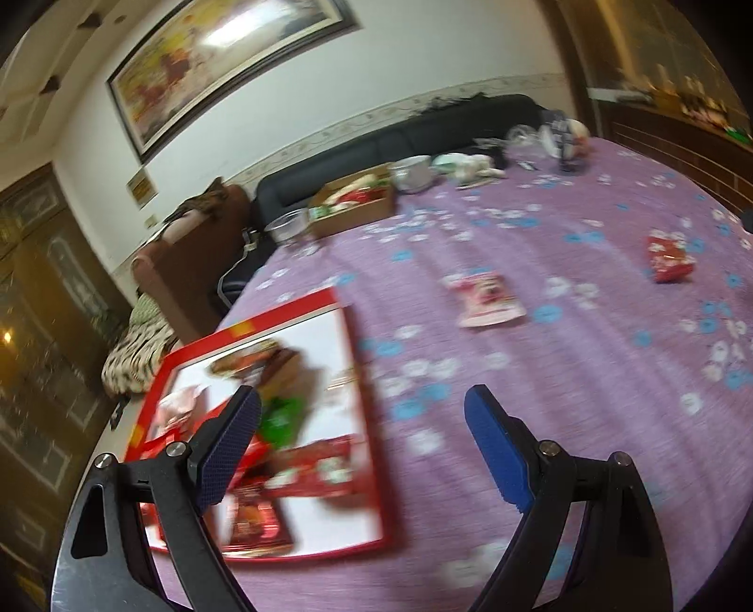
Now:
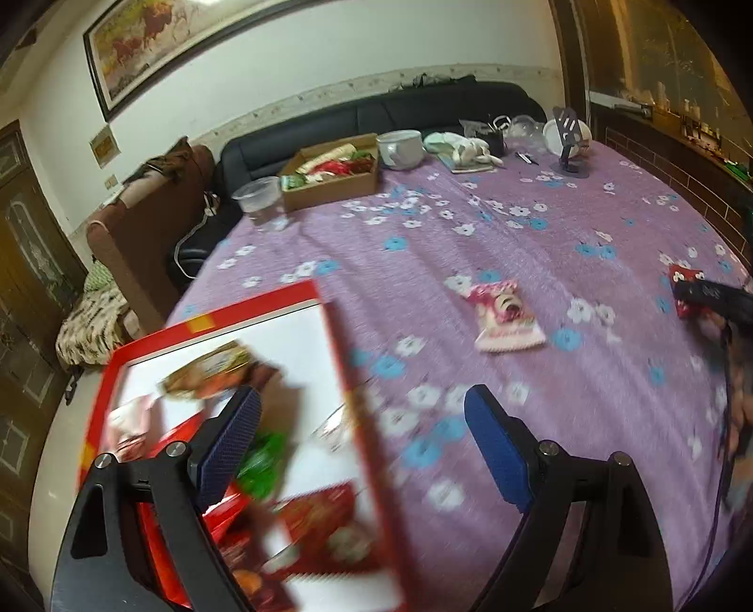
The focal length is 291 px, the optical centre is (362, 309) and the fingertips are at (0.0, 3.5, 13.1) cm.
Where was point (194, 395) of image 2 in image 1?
[233, 373]
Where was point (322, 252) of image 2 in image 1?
[342, 268]
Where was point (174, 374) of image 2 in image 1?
[218, 360]
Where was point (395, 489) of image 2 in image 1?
[385, 439]
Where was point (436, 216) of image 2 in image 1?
[440, 228]
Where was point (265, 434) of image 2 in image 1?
[286, 400]
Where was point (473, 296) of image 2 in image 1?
[458, 286]
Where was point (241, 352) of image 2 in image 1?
[271, 342]
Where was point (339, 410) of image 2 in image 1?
[346, 383]
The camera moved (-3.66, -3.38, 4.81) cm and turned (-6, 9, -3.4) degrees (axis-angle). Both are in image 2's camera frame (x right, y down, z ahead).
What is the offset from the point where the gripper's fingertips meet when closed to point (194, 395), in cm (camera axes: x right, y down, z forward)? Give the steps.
Match in image 1: (233, 373)
Lens distortion: too large to triangulate
Depth by eye ≈ 16.0 cm
Right of the camera ≈ -10.9 cm
Down from the camera ≈ 5.6 cm
From the fingertips = (right, down, depth) − fingertips = (-10.9, 5.6, 16.0) − (0.0, 3.5, 13.1) = (-10.9, 2.1, 2.9) cm
Would the fingertips close on that exact spot? no
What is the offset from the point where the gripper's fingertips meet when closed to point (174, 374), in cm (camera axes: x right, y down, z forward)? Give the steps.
Match in image 1: (218, 360)
Lens distortion: too large to triangulate
Depth by eye ≈ 17.9 cm
Right of the camera ≈ -13.9 cm
Down from the camera ≈ 4.8 cm
From the fingertips = (right, down, depth) − fingertips = (-13.9, 4.8, 17.9) − (0.0, 3.5, 13.1) = (-13.9, 1.3, 4.8) cm
Would the fingertips close on that exact spot? no
